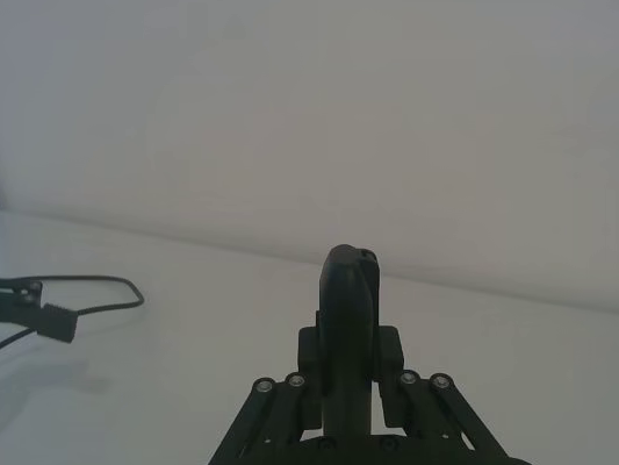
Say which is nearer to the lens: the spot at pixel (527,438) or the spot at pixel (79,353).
spot at pixel (527,438)
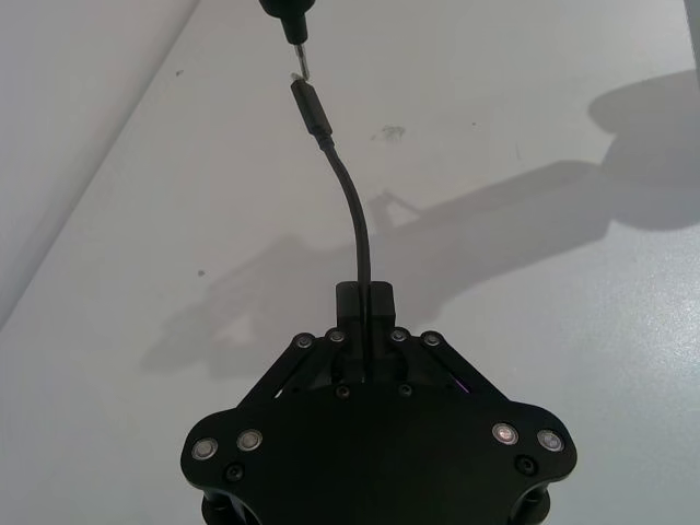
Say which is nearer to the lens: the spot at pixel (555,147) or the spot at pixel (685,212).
spot at pixel (685,212)
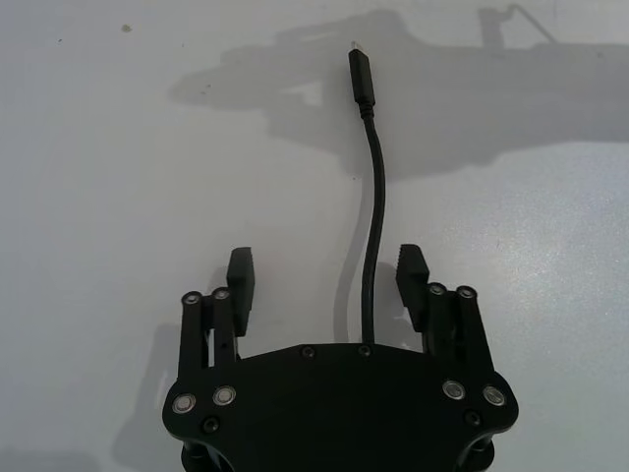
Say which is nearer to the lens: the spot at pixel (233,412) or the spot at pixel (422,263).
spot at pixel (233,412)
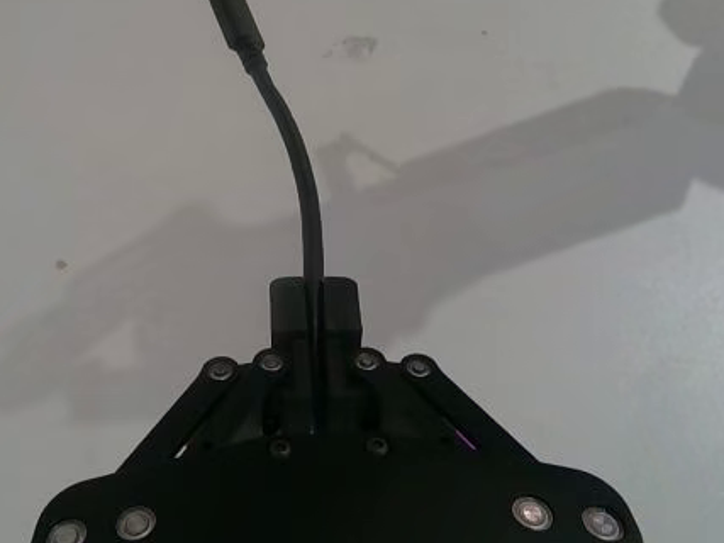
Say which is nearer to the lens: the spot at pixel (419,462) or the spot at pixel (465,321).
spot at pixel (419,462)
